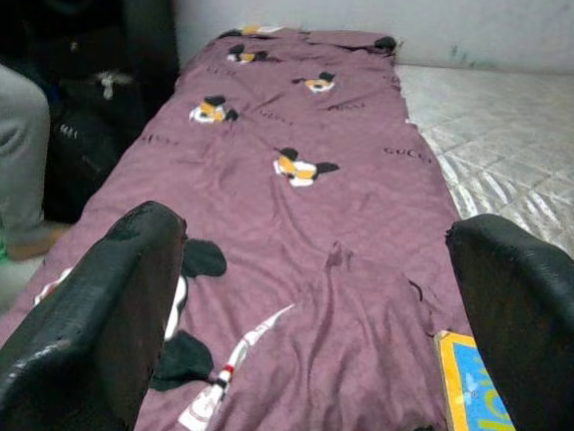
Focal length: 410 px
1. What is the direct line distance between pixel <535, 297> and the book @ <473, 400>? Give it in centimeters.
42.0 centimeters.
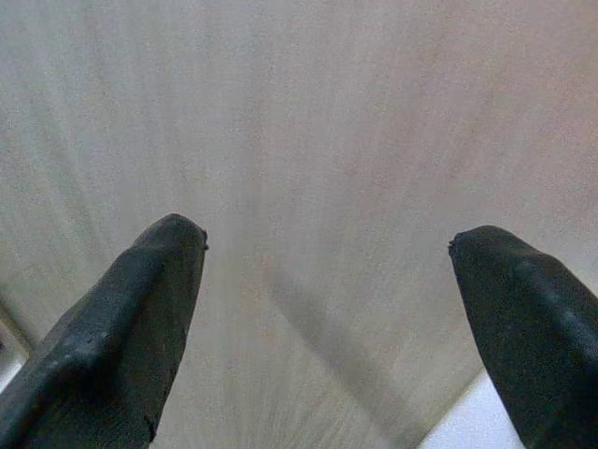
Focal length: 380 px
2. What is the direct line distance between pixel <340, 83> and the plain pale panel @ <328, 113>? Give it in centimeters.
1.4 centimeters.
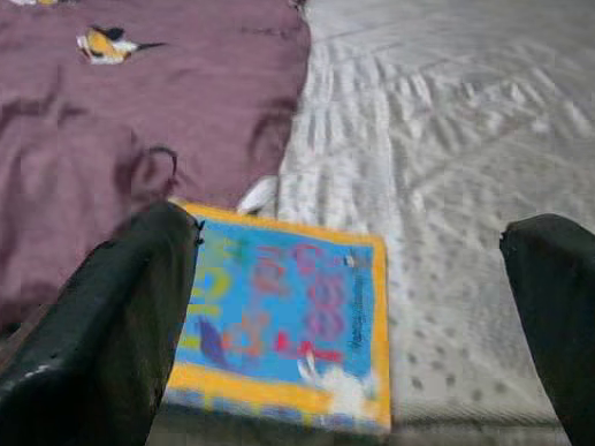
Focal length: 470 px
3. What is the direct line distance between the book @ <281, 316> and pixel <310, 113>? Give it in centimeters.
33.7 centimeters.
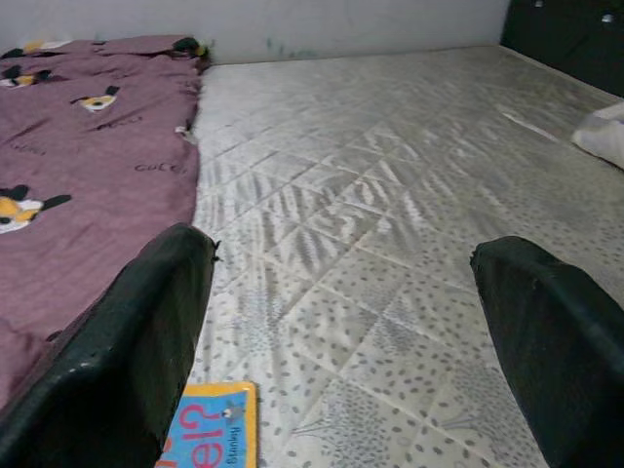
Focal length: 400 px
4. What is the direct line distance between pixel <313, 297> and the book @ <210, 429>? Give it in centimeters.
20.0 centimeters.
